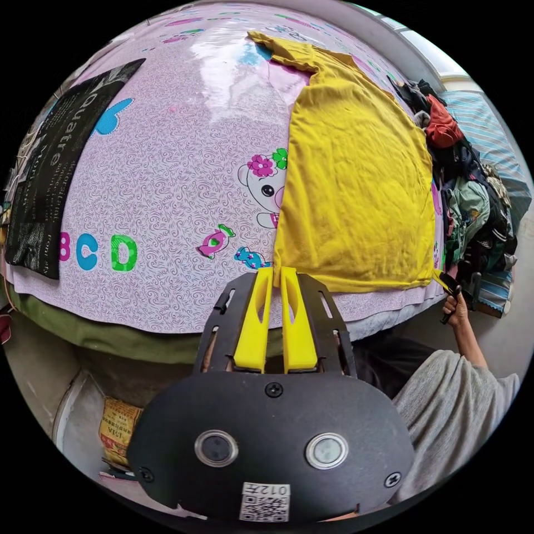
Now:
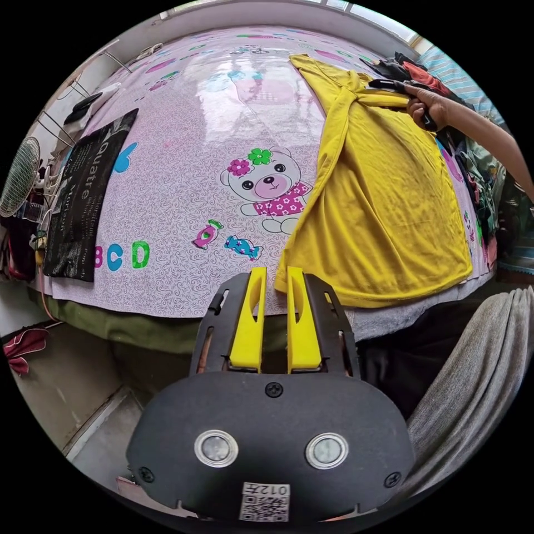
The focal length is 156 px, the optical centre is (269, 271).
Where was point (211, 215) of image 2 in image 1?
[222, 219]
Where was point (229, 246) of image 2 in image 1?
[239, 258]
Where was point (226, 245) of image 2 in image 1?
[236, 257]
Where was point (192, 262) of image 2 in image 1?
[196, 273]
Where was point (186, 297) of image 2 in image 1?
[187, 312]
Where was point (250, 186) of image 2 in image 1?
[270, 193]
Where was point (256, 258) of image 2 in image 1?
hidden
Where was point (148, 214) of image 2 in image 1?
[136, 200]
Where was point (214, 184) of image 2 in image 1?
[230, 180]
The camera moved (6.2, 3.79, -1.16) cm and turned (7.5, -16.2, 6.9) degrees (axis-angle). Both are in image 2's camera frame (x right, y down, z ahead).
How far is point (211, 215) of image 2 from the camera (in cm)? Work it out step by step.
In image 1: (222, 219)
Lens distortion: small
Without the rotation = (222, 219) rotated by (-7.5, 16.2, -6.9) degrees = (264, 246)
Disparity in x = 264 - 211 = 53 px
Pixels from centre = 264 - 269 = -5 px
Depth = (focal length · move right - pixels from centre · move ahead) / disparity = (156 · 6.2 - (-5) · (-1.16)) / 53 = (967.2 - 5.8) / 53 = 961.4 / 53 = 18.1 cm
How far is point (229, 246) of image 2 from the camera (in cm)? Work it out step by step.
In image 1: (239, 258)
Lens distortion: small
Without the rotation = (239, 258) rotated by (-7.5, 16.2, -6.9) degrees = (283, 280)
Disparity in x = 283 - 229 = 54 px
Pixels from centre = 283 - 269 = 14 px
Depth = (focal length · move right - pixels from centre · move ahead) / disparity = (156 · 6.2 - 14 · (-1.16)) / 54 = (967.2 - (-16.24)) / 54 = 983.44 / 54 = 18.2 cm
